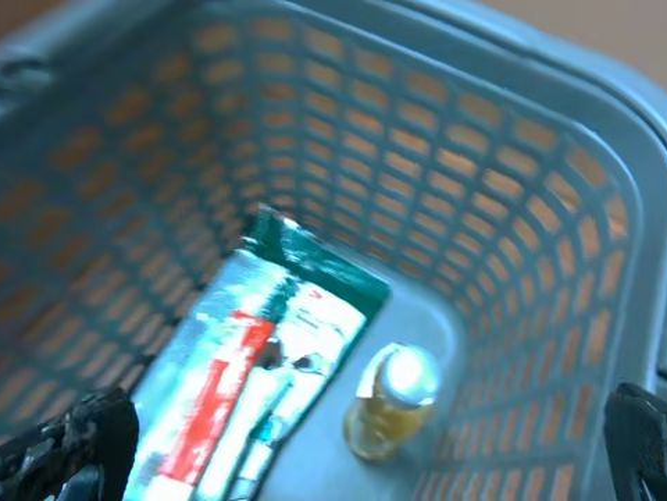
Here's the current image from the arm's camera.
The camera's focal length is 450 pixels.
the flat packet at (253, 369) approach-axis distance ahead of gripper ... 19.5 cm
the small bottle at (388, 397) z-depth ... 23.6 cm
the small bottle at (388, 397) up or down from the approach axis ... down
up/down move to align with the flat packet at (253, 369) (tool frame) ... down by 15.7 cm
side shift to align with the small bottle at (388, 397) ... right by 0.9 cm
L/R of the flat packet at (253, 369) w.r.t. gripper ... left
